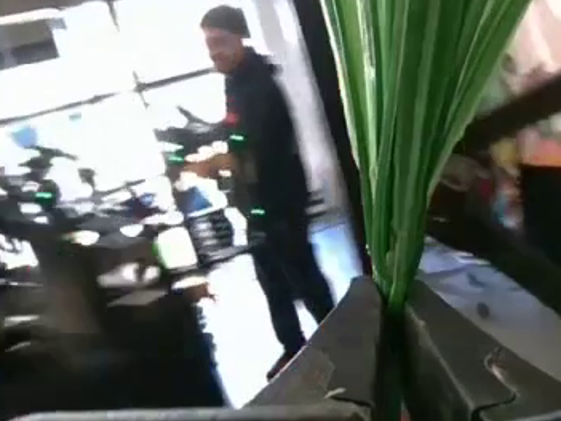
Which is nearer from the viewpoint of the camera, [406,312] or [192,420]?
[192,420]

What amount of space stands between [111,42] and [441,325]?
422.9 cm

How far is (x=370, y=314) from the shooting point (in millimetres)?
84

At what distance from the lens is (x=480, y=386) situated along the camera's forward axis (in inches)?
2.36

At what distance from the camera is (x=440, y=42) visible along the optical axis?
90mm

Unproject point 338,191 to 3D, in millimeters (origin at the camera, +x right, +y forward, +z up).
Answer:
(44, 383, 14)

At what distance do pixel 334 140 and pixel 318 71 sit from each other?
5.0cm

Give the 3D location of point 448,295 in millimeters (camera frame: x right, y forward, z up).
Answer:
(927, 2755, -467)

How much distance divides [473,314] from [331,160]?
2414mm

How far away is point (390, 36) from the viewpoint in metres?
0.092

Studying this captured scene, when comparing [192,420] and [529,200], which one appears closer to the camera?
[192,420]

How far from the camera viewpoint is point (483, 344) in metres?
0.070

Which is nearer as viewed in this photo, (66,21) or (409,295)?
(409,295)

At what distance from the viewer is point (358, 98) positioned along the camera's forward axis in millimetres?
99

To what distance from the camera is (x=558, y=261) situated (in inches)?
96.94

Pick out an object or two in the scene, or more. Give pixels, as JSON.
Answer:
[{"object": "person", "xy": [258, 132]}]

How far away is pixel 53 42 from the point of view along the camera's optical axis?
13.023 feet

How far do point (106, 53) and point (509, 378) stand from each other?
4.238m
